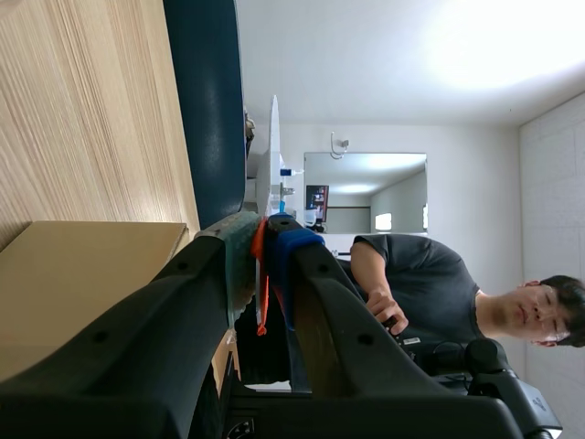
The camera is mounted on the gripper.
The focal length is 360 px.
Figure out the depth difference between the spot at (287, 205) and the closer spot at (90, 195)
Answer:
Approx. 2.28 m
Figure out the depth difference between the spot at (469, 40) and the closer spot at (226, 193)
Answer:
Approx. 0.91 m
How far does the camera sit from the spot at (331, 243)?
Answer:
Approx. 2.61 m
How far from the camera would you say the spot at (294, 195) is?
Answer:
Approx. 2.57 m
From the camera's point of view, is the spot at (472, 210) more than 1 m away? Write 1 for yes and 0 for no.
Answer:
1
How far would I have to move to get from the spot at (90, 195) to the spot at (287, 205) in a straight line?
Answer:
Approx. 2.28 m
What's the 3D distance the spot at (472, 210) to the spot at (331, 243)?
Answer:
Approx. 1.01 m
